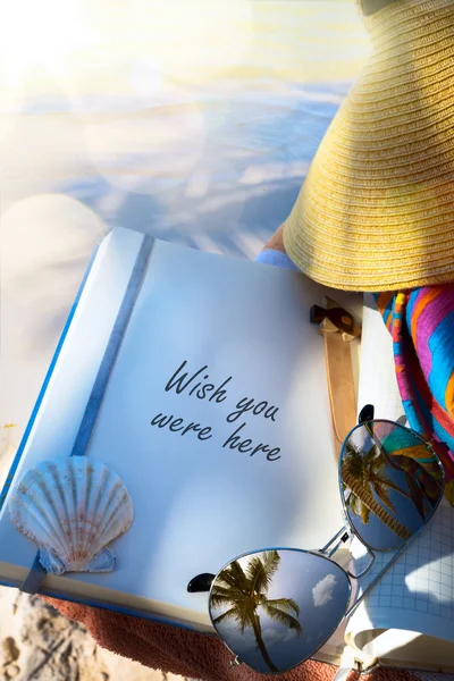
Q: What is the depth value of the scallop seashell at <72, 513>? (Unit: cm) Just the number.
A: 48.3
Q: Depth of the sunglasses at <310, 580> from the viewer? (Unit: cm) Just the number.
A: 46.2
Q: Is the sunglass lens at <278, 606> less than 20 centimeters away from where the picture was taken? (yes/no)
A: no
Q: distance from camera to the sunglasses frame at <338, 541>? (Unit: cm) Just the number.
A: 49.6
